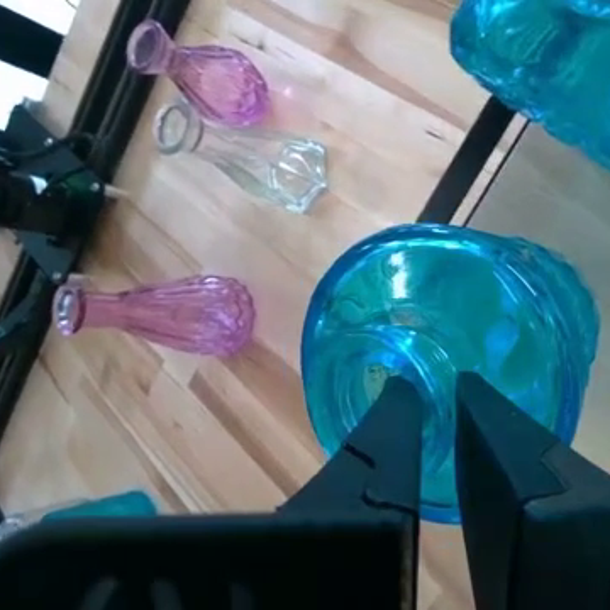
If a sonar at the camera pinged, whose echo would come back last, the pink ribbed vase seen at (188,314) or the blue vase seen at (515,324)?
the pink ribbed vase
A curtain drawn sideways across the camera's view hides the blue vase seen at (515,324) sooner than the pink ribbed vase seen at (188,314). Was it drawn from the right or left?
right
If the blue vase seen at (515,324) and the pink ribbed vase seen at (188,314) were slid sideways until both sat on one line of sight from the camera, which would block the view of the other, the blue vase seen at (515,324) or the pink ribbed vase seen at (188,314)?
the blue vase
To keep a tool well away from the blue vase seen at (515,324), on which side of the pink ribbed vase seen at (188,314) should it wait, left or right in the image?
left
